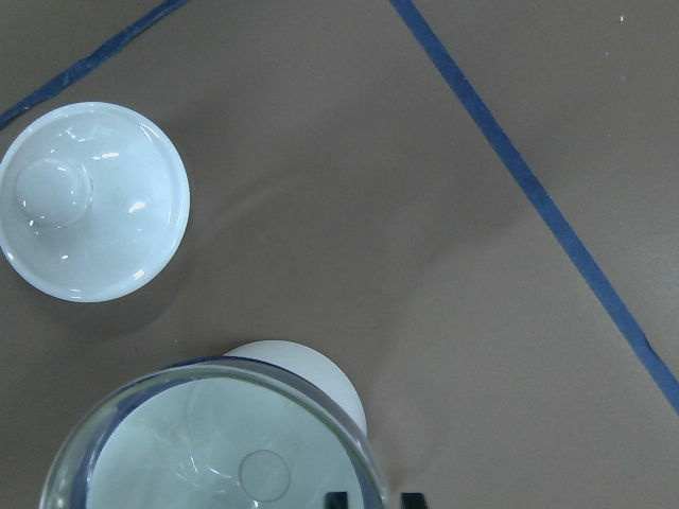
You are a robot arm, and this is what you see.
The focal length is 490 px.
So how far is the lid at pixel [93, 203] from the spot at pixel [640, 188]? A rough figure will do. The direct distance between the lid at pixel [93, 203] and the spot at pixel [640, 188] works out to 29cm.
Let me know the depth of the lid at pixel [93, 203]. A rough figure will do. The depth of the lid at pixel [93, 203] is 26cm.
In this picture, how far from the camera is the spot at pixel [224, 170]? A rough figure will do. As far as I can tell, the spot at pixel [224, 170] is 27cm from the camera.
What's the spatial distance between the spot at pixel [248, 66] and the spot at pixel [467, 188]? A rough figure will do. Measured in 3D, the distance from the spot at pixel [248, 66] to the spot at pixel [467, 188] is 14cm.
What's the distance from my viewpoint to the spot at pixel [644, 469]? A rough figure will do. The z-distance from the camera to the spot at pixel [644, 469] is 25cm.
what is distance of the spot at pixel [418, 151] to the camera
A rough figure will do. The depth of the spot at pixel [418, 151] is 27cm.
